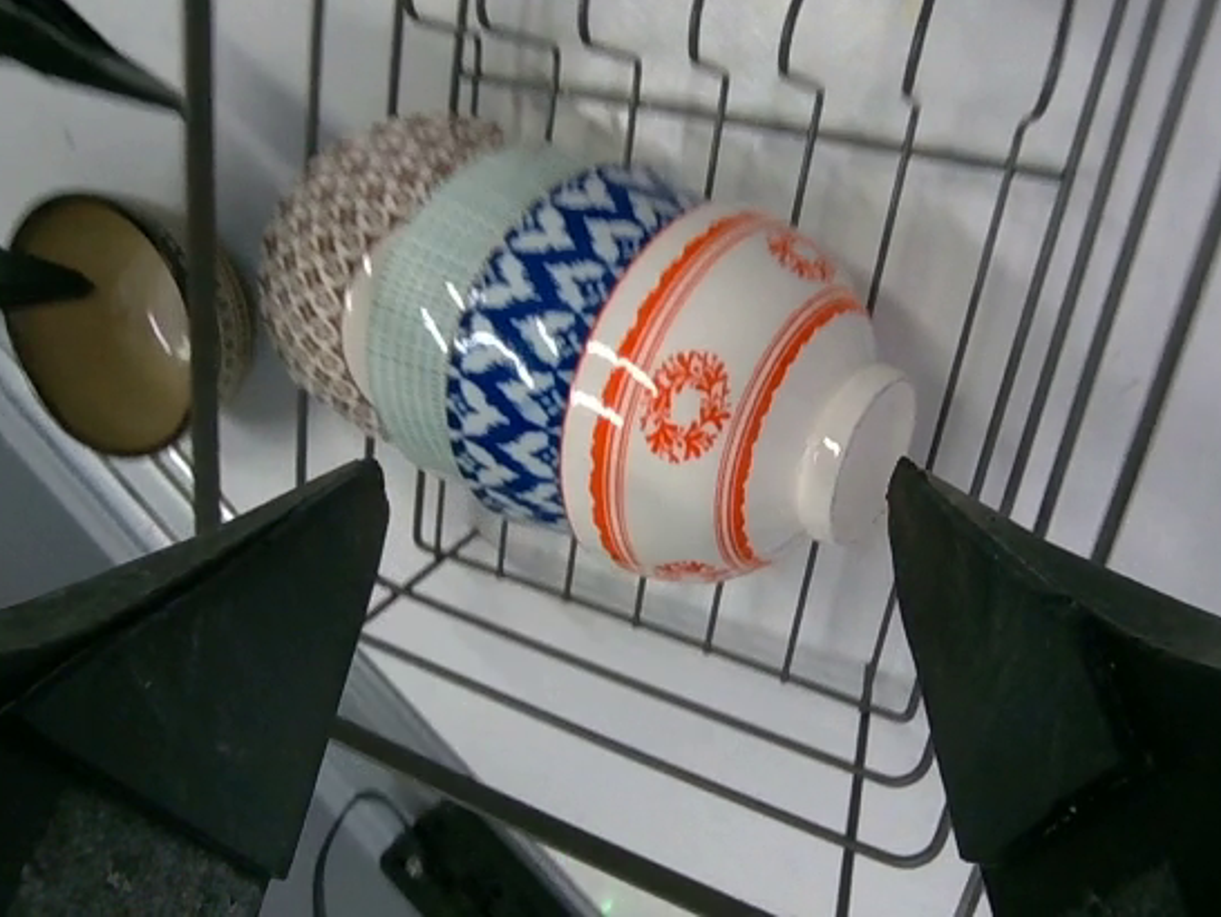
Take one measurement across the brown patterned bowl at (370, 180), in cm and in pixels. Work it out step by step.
True size ≈ 9.3 cm
Opposite edges: (303, 387), (414, 114)
Size in the image = √((414 − 303)² + (387 − 114)²) = 295 px
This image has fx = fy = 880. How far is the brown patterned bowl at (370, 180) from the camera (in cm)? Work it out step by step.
Depth = focal length × true size ÷ size in the image = 880 × 9.3 ÷ 295 = 27.7 cm
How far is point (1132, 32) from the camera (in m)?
0.255
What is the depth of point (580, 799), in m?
0.403
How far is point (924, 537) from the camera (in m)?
0.128
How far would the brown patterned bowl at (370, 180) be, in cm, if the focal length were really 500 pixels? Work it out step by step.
Depth = focal length × true size ÷ size in the image = 500 × 9.3 ÷ 295 = 15.8 cm
